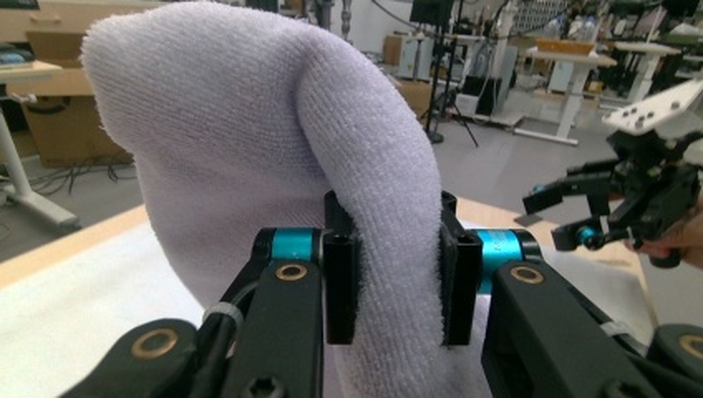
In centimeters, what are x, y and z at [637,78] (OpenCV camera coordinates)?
(309.3, -130.3, 386.5)

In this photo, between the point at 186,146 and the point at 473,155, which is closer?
the point at 186,146

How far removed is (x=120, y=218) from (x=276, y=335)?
1.493ft

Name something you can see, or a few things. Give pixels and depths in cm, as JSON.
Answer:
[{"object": "towel", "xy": [274, 166], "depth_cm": 9.2}]

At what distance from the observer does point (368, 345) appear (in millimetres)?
80

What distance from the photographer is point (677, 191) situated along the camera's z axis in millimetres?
292

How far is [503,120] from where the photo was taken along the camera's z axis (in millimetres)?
3150

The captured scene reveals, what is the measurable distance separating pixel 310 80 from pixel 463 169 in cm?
229.2

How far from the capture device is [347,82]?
0.08 meters

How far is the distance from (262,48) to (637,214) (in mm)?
352

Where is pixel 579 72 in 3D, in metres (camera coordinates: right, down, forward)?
(1.795, -1.002, 2.818)

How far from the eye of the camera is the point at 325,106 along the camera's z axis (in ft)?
0.27

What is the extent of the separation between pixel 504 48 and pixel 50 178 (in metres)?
3.37

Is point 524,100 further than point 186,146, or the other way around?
point 524,100

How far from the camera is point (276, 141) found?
88mm

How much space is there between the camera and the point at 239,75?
8.3 cm

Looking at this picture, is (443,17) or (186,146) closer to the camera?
(186,146)

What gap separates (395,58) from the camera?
4.41m
